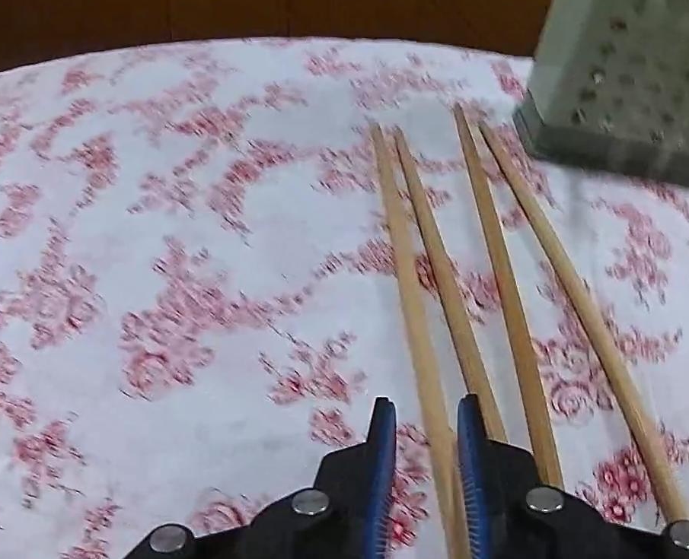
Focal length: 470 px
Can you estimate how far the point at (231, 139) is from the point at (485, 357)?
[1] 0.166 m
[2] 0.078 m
1
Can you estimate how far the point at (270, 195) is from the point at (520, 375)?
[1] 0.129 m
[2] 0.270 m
1
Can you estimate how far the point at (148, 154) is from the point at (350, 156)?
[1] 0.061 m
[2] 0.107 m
2
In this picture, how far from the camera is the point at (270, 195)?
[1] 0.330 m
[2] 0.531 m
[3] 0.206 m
3
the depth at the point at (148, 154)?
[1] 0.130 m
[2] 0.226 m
2
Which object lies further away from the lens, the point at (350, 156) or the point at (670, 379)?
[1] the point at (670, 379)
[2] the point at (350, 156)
2
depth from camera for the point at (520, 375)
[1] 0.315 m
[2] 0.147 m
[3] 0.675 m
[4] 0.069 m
2
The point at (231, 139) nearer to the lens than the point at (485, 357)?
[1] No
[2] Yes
1
